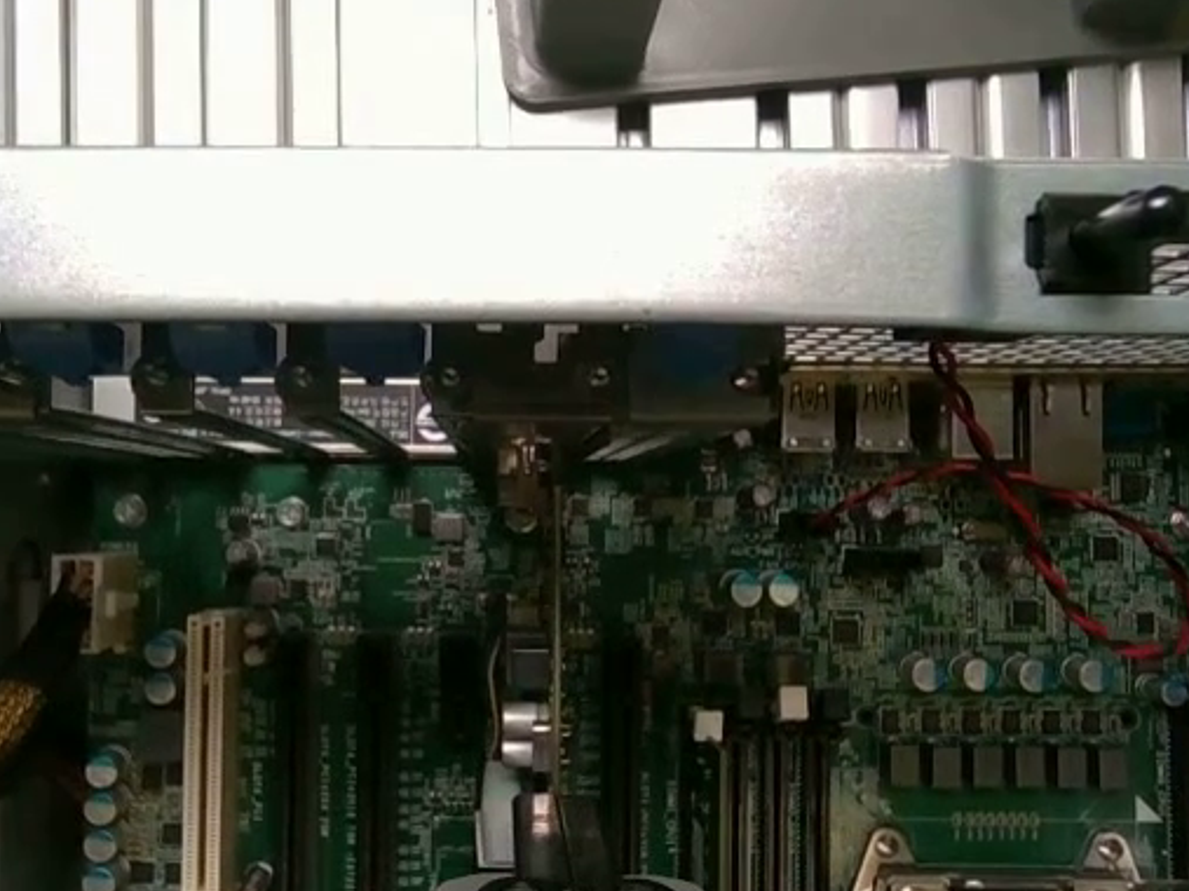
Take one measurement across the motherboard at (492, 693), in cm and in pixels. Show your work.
Physical span ≈ 27.9 cm
Opposite edges: (87, 675), (1185, 726)
Span in pixels = sqrt((1185 - 87)^2 + (726 - 675)^2) = 1099 px
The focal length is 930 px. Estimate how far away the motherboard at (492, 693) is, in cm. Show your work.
Depth = focal length * physical span / span in pixels = 930 * 27.9 / 1099 = 23.6 cm
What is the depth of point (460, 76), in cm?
25.9
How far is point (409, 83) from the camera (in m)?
0.259
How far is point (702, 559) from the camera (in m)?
0.235
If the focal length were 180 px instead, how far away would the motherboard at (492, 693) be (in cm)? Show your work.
Depth = focal length * physical span / span in pixels = 180 * 27.9 / 1099 = 4.6 cm
